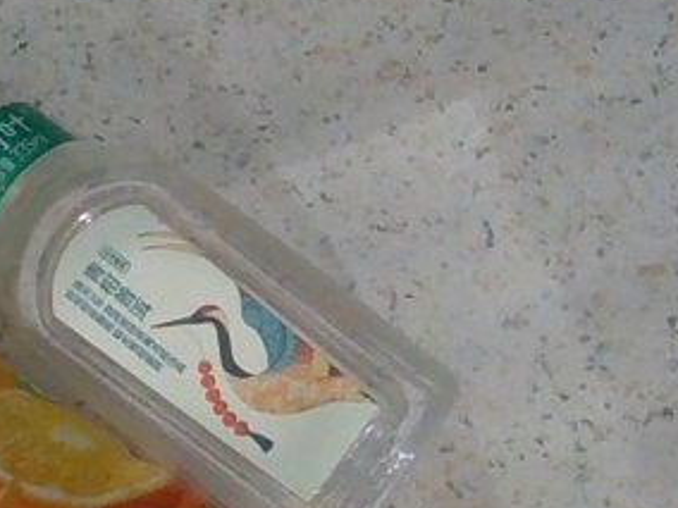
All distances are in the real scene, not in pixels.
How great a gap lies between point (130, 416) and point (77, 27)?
133mm

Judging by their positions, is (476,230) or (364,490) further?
(476,230)

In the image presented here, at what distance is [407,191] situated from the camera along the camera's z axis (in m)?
0.271

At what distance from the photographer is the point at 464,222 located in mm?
270

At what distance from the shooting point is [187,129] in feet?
0.900

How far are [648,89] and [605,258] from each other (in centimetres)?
5.2

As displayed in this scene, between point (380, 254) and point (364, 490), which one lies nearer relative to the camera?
point (364, 490)

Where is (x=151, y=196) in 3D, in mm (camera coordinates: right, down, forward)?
(-43, -13, 212)

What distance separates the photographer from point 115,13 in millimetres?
281

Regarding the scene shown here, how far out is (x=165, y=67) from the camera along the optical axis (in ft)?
0.911

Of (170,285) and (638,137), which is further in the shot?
(638,137)

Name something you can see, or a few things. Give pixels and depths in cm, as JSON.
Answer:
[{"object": "crane-label bottle", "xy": [199, 351], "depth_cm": 20.4}]

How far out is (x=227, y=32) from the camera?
28.0 centimetres

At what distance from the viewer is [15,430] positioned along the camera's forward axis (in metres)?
0.210

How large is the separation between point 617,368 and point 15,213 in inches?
6.43

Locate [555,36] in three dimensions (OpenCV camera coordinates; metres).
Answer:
(0.064, -0.065, 0.280)

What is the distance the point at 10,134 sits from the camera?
0.740 ft

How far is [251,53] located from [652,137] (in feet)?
0.389
